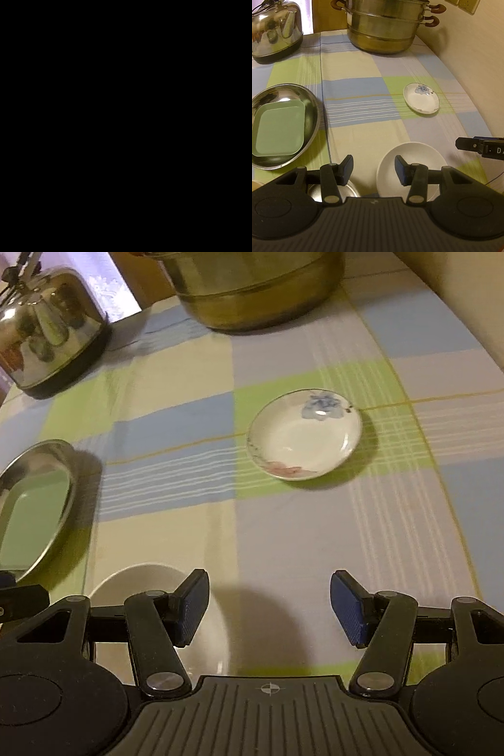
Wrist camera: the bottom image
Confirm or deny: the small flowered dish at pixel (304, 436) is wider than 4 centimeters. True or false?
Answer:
true
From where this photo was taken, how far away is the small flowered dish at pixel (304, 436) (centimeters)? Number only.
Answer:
32.0
